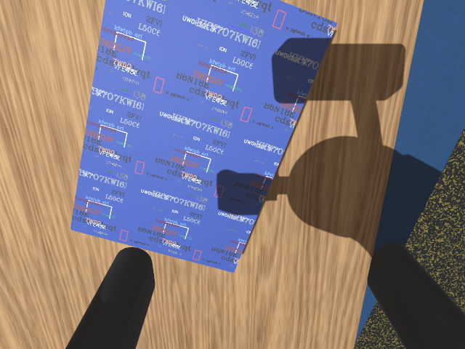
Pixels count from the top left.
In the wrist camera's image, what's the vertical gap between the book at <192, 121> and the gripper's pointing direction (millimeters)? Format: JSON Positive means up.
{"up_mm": 29}

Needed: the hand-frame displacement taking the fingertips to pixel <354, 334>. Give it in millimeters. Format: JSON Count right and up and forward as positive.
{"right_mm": 104, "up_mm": -175, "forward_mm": 115}

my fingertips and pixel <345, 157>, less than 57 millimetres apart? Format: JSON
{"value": false}

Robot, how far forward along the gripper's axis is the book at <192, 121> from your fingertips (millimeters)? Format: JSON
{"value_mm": 93}

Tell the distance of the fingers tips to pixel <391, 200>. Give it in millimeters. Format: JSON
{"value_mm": 167}

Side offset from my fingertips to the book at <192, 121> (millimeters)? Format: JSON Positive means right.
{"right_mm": -32}

